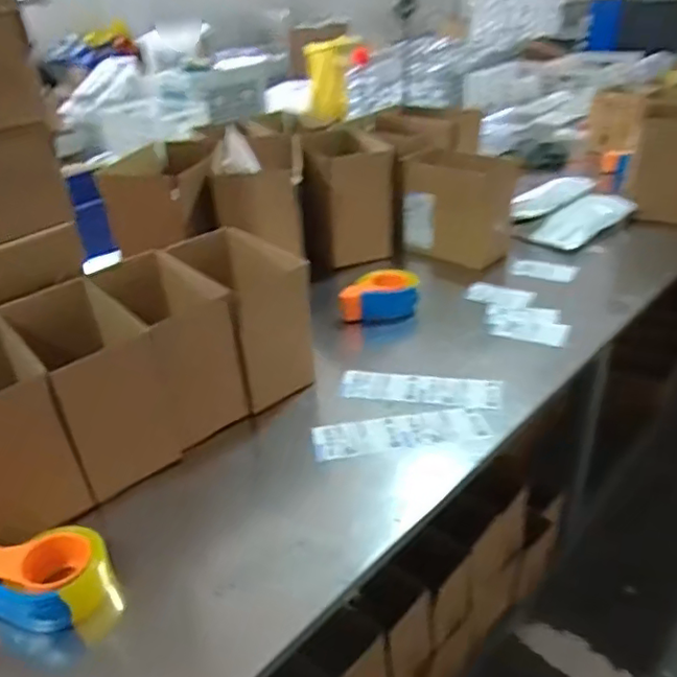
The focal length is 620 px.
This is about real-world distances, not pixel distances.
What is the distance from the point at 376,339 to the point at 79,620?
71.4cm

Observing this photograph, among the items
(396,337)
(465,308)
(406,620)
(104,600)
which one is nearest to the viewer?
(104,600)

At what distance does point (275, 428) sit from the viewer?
3.283ft

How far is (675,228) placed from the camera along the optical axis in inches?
57.01

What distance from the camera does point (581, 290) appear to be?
1219mm

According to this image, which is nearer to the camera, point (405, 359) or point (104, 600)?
point (104, 600)

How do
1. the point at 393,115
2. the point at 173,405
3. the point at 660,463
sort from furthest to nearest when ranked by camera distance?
the point at 660,463, the point at 393,115, the point at 173,405

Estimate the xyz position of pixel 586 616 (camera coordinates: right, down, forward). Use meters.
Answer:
(0.573, 0.643, 1.430)

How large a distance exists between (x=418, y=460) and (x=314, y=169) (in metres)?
0.677

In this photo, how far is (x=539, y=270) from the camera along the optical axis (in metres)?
1.283

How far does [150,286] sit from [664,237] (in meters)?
1.158

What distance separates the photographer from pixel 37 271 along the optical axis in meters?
0.946

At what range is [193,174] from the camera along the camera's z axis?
1.238 m

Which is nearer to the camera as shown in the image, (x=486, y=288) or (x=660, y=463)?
(x=486, y=288)

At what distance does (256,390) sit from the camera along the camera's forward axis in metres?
0.971

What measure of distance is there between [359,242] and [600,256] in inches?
21.49

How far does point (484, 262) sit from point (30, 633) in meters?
1.081

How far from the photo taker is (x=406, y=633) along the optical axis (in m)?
1.002

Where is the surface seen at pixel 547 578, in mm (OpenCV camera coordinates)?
(490, 561, 1448)

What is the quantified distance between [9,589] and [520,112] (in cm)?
242.1

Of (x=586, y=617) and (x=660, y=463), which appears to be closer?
(x=586, y=617)

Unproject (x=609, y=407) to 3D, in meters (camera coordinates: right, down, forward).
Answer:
(0.747, 0.191, 1.706)

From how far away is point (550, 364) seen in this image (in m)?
1.223
